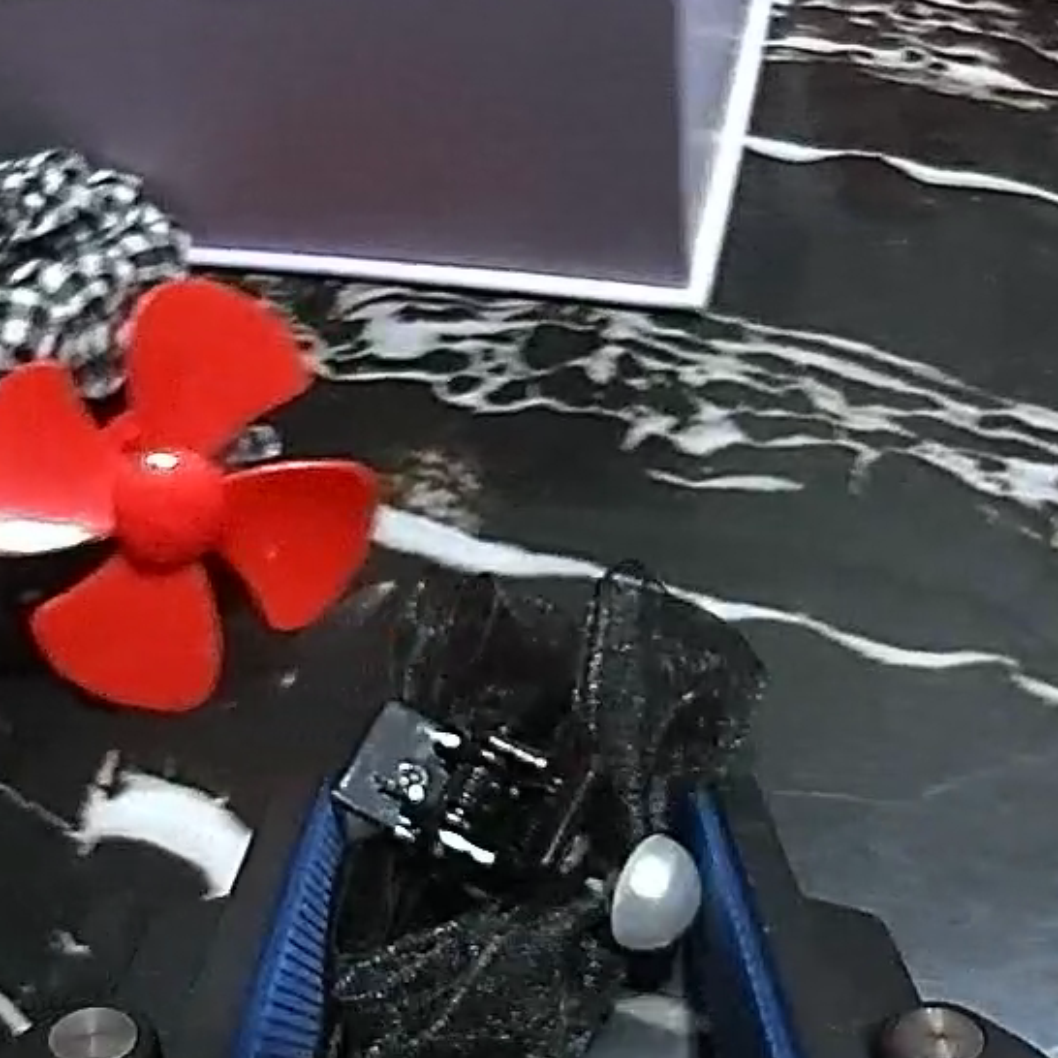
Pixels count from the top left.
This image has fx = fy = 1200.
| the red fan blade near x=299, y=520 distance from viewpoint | 15 centimetres. |
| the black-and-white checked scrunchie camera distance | 17 centimetres. |
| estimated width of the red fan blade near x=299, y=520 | 2 centimetres. |
